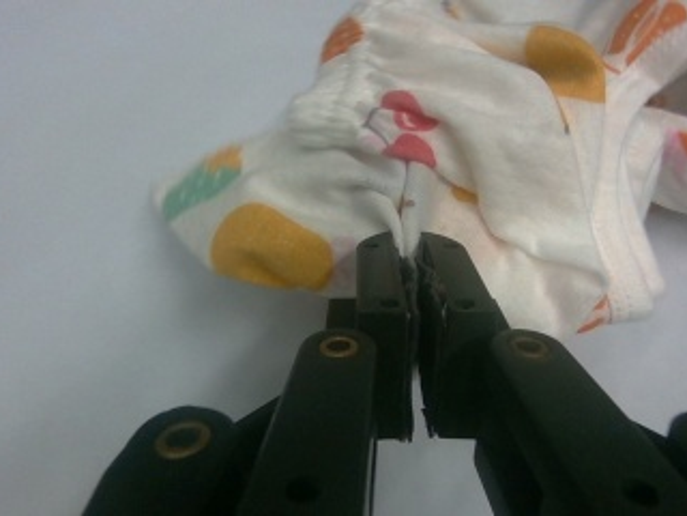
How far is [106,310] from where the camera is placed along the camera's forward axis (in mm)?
148

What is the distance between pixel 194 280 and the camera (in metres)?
0.15

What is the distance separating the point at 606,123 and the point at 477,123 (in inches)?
1.35

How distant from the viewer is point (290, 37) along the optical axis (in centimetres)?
19.6

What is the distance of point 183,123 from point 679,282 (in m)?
0.18

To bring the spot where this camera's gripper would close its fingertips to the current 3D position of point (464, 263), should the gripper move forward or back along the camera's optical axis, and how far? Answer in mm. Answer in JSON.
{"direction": "back", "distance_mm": 23}

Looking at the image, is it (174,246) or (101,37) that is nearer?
(174,246)

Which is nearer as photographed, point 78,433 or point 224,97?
point 78,433

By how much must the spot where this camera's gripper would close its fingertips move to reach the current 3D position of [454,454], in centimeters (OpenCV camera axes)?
(1.6, 4.6, 1.3)

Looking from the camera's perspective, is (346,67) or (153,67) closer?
(346,67)

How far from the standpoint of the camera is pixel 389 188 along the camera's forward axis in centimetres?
10.1

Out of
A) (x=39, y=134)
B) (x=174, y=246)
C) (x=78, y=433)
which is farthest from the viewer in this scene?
(x=39, y=134)

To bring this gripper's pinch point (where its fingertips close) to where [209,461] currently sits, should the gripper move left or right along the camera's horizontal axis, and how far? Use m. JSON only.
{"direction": "left", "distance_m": 0.030}

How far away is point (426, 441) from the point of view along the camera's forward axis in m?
0.13

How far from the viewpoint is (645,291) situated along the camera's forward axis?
0.329 feet

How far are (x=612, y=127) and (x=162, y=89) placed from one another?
160mm

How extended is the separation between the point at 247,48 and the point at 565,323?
0.16 meters

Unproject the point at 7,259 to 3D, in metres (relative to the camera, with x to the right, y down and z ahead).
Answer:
(-0.111, 0.000, 0.157)

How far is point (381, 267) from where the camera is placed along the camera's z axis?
3.53 inches

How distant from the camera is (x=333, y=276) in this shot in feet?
0.34

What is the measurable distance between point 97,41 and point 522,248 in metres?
0.19

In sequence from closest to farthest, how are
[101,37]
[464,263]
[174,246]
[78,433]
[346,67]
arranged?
[464,263] < [346,67] < [78,433] < [174,246] < [101,37]

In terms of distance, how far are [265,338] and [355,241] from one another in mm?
55

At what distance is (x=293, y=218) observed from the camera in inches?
4.08

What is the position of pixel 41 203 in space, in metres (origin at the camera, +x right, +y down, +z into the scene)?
(-0.105, -0.019, 0.166)

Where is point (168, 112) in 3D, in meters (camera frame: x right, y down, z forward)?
(-0.067, -0.055, 0.181)

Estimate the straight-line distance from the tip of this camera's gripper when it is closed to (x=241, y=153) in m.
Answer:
0.05
